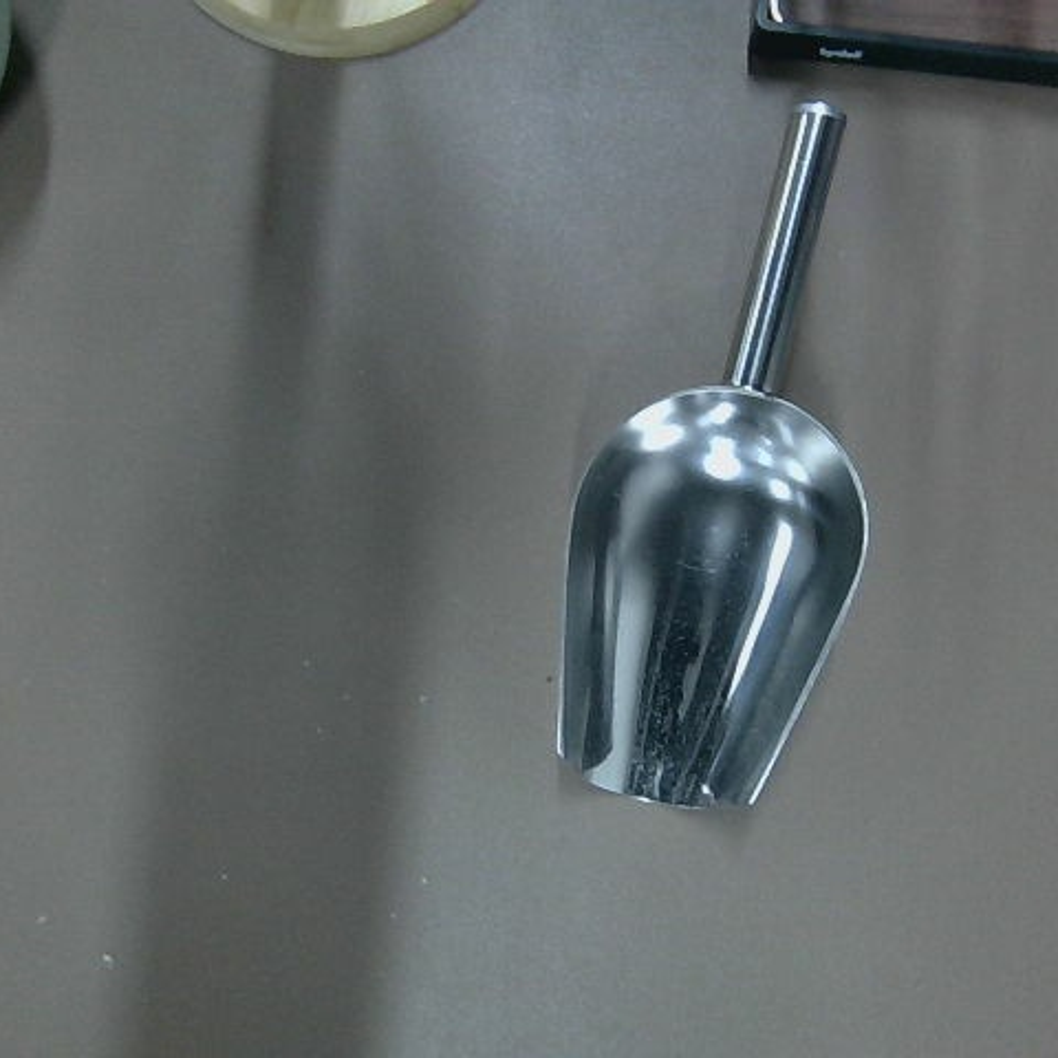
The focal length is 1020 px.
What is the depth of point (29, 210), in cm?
37.1
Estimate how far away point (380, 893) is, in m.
0.36
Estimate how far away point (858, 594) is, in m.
0.37
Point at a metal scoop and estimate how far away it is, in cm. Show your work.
Pixel: (717, 552)
Edges: (612, 440), (851, 465)
Size in pixels = sqrt((851 - 612)^2 + (465 - 440)^2) = 240 px
Actual size: about 7.8 cm
Depth = focal length * actual size / size in pixels = 1020 * 7.8 / 240 = 33.1 cm
